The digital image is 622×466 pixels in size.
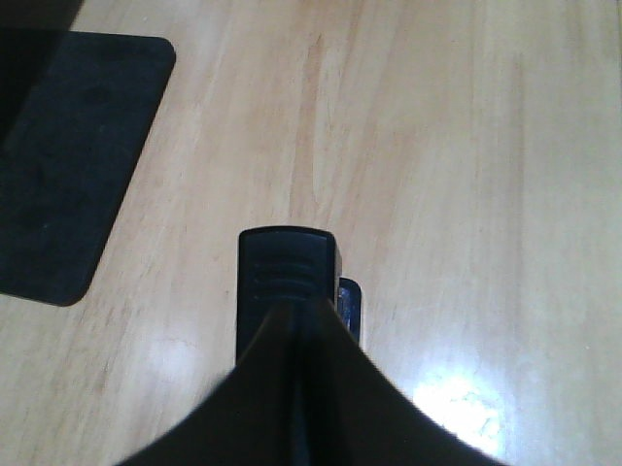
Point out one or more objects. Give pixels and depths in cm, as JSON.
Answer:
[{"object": "stapler", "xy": [287, 265], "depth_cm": 15.7}]

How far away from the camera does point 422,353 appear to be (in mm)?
214

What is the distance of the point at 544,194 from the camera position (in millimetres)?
236

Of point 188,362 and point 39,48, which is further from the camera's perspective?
point 39,48

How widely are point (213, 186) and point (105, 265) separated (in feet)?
0.24

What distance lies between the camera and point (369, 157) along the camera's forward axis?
0.861 feet

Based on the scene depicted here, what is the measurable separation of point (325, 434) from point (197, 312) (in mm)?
192

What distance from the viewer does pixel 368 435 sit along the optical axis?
6.3 centimetres

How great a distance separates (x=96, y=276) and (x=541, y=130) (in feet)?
0.82

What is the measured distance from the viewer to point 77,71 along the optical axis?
1.073 feet

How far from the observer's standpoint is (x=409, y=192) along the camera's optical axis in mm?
249

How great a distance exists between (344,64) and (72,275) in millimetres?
200

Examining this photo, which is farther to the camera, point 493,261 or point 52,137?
point 52,137

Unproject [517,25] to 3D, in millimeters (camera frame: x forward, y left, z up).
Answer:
(285, -129, 110)

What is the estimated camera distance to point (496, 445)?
0.19 metres

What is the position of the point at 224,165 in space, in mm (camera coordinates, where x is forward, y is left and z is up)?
(278, 43, 27)

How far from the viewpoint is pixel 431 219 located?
241 millimetres

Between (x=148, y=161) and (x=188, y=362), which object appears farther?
(x=148, y=161)
